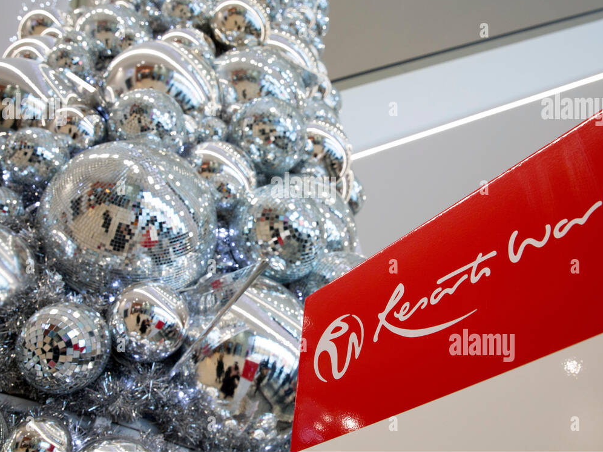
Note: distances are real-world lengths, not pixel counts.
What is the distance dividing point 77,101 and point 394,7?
2.51m

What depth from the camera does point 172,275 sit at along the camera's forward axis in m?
0.67

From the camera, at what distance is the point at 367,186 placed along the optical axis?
269cm

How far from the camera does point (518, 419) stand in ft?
0.92

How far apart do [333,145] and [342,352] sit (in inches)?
34.5

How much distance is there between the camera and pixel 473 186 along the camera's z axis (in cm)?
273

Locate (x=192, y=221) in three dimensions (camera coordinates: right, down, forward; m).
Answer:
(-0.14, -0.01, 0.66)

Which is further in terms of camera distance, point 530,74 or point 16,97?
point 530,74

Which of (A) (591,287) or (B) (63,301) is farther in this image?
(B) (63,301)

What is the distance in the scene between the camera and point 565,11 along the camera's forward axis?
305cm

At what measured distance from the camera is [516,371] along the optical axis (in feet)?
0.95

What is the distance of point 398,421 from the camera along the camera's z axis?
0.32m

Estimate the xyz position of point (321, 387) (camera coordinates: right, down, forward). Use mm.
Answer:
(13, 110, 364)

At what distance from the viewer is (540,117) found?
279 centimetres

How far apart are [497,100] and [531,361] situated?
282 cm

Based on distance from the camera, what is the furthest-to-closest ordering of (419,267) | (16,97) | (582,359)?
(16,97) > (419,267) > (582,359)

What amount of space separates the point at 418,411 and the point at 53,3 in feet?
6.87

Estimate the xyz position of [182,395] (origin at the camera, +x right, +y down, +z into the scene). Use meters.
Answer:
(-0.14, 0.20, 0.63)

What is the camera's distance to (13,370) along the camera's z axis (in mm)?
611

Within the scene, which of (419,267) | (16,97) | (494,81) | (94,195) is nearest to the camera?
(419,267)

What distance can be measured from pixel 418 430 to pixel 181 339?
1.27ft

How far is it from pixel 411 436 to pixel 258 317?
35cm

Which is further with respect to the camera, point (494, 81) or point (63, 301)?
point (494, 81)
